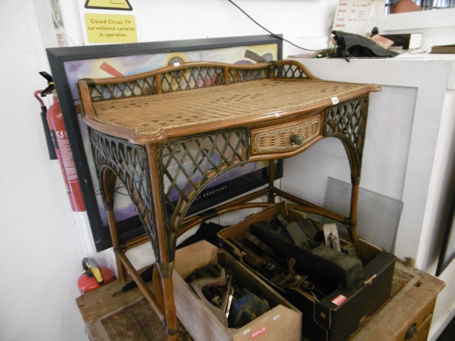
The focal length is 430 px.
Report the depth value at the black bag.

Approximately 1.95 m.

Report the depth value at the metal tool at column 211, row 284.

Approximately 1.61 m.

Report the depth value at the fire extinguisher hose at column 46, row 127.

Approximately 1.64 m.

Report the depth value at the red object on floor.

Approximately 1.87 m.

Report the depth value at the point at column 130, row 235.

Approximately 1.83 m.

Report the depth value at the point at column 154, row 169.

Approximately 1.18 m.

Say which is nearer to the lens: the point at column 261, row 33 or the point at column 78, row 42.

The point at column 78, row 42.

I'd like the distance from the camera to the red fire extinguisher at column 63, row 147.

Approximately 1.60 m.

